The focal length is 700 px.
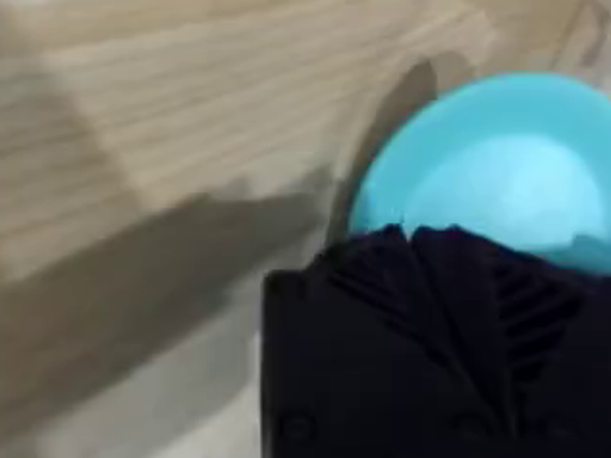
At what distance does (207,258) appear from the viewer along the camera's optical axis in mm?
184

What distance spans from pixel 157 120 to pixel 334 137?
2.76 inches

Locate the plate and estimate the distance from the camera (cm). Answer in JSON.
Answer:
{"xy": [523, 176], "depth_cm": 22.6}

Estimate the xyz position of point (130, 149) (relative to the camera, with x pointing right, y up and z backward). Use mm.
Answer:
(-38, 17, -150)

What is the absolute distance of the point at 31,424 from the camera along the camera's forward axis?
15.6cm

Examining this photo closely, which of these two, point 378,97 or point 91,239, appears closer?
point 91,239

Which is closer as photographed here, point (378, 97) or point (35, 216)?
point (35, 216)

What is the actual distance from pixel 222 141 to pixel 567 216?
123mm

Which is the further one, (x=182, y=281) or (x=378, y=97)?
(x=378, y=97)

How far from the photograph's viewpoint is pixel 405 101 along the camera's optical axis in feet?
0.772

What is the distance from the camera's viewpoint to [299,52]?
0.604 ft

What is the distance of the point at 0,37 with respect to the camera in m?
0.118

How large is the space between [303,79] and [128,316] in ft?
0.256

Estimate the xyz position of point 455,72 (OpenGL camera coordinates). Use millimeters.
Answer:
(54, 57, -258)

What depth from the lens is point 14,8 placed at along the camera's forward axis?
118 millimetres

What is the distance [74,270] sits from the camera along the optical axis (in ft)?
0.493

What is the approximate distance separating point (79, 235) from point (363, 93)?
0.102m

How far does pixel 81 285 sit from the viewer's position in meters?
0.153
